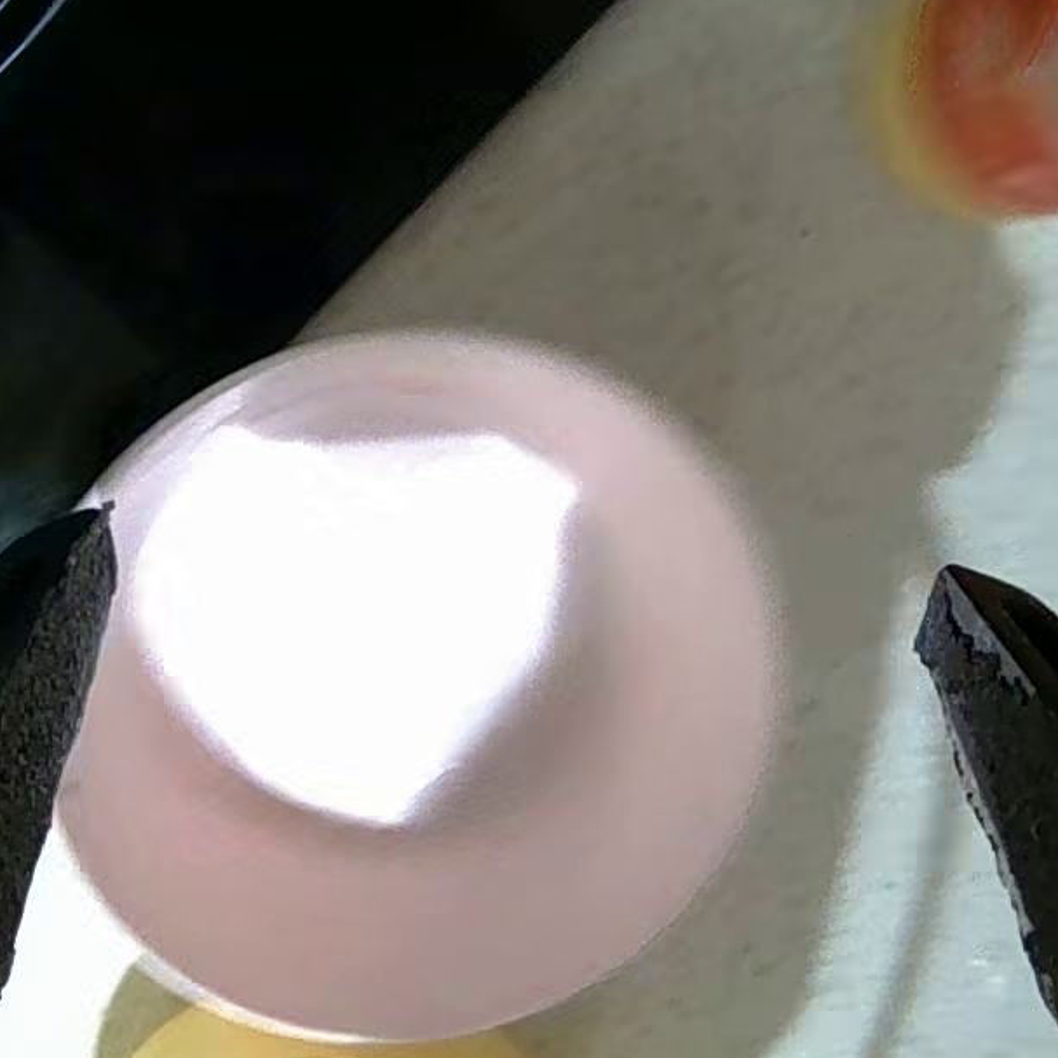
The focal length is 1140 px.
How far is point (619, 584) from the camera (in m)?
0.225
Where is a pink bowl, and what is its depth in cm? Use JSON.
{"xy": [520, 884], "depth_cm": 22.1}
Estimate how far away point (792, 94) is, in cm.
20.1
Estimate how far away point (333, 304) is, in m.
0.199
